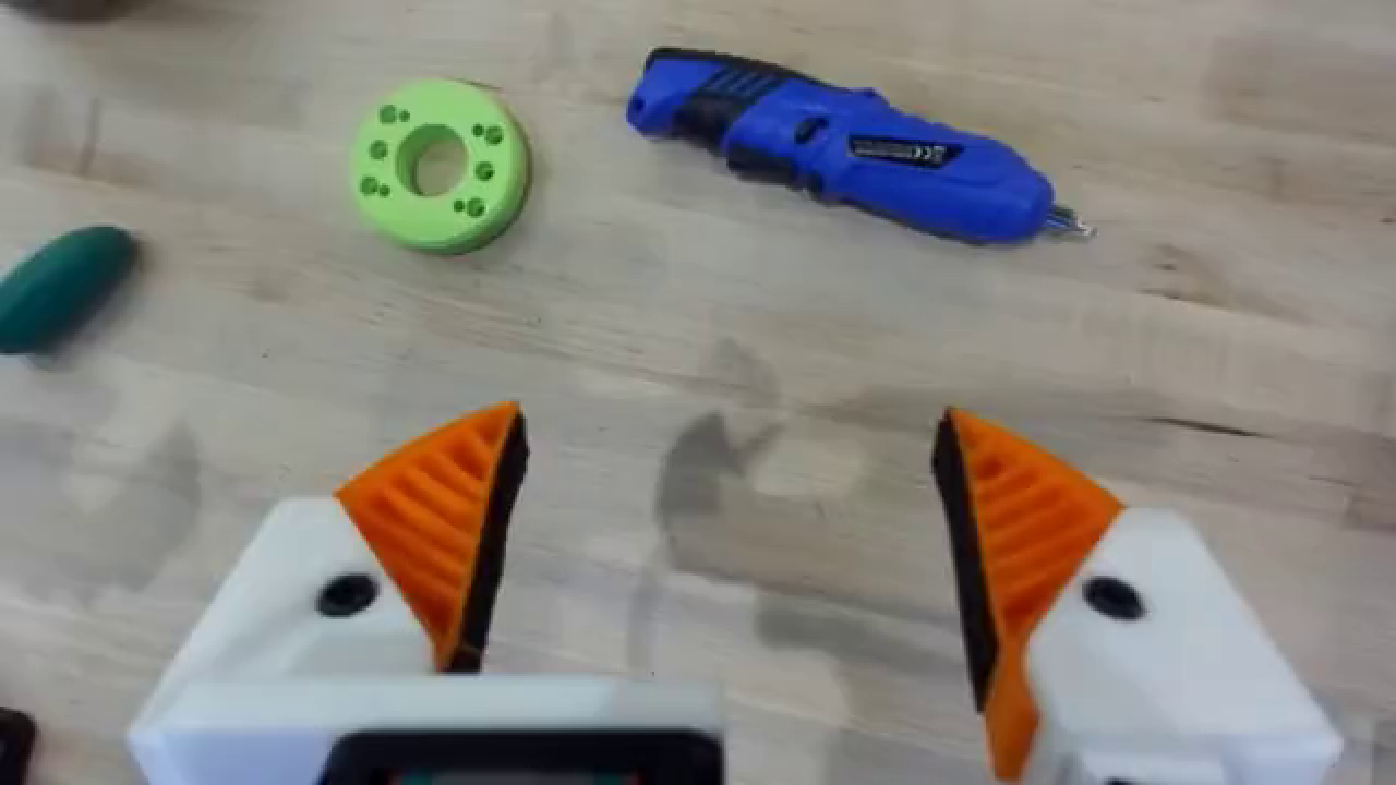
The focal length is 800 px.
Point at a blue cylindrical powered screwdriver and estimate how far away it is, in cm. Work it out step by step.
Pixel: (808, 134)
Endpoints: (641, 84), (1074, 212)
Size in the image = √((1074 - 641)² + (212 - 84)²) = 452 px
Actual size ≈ 21.8 cm
Depth = focal length × actual size / size in the image = 800 × 21.8 / 452 = 38.6 cm
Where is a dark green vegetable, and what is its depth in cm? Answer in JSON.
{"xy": [59, 284], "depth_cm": 41.1}
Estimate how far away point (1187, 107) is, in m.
0.39
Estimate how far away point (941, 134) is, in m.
0.36
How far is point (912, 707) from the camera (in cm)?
38.5
